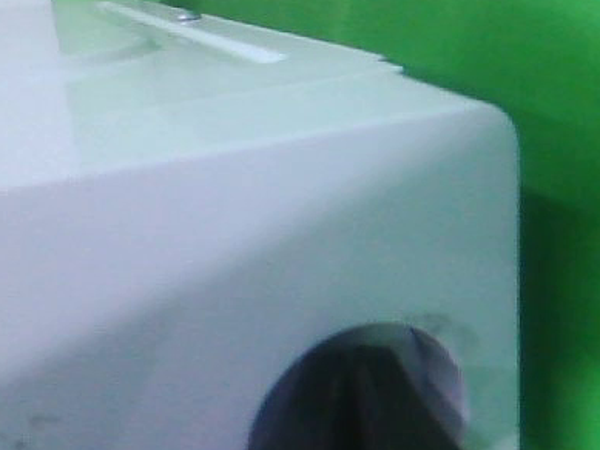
For this image, determine the depth of the spot at (x=114, y=398). In cm, please.
9.3
Checking: how far is the spot at (x=45, y=404) from my camera right now (cm)?
9.0
The spot at (x=176, y=313) from the spot at (x=252, y=216), distance (cm)?
1.5
